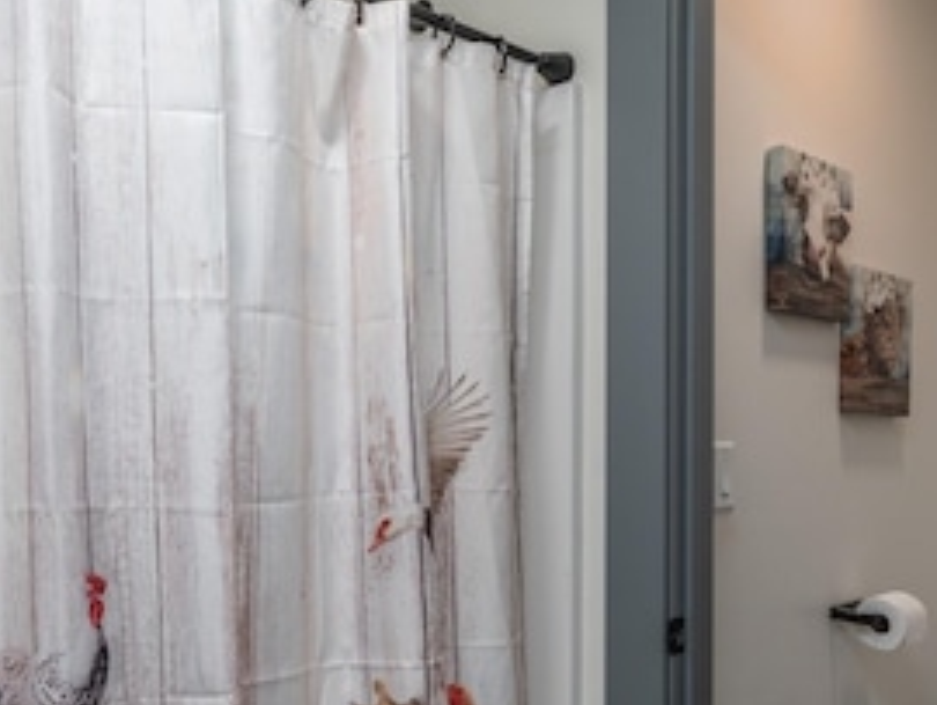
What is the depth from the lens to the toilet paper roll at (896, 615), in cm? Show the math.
Edges: (854, 612), (928, 612)
True span parallel to the image plane ≈ 16.6 cm
Span in pixels = 928 − 854 = 74 px
Focal length ≈ 990 px
Distance = focal length × true span / span in pixels = 990 × 16.6 / 74 = 222.1 cm
